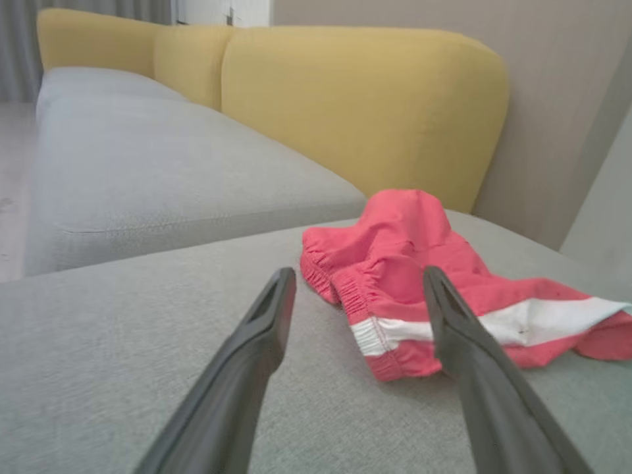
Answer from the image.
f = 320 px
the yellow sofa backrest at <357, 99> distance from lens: 29 in
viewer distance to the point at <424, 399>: 7 in
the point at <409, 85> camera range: 25 in
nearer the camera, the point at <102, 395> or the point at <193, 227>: the point at <102, 395>
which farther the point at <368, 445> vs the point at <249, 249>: the point at <249, 249>
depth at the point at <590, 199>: 32 in
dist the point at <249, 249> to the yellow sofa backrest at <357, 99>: 22 in
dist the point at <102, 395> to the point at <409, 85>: 26 in
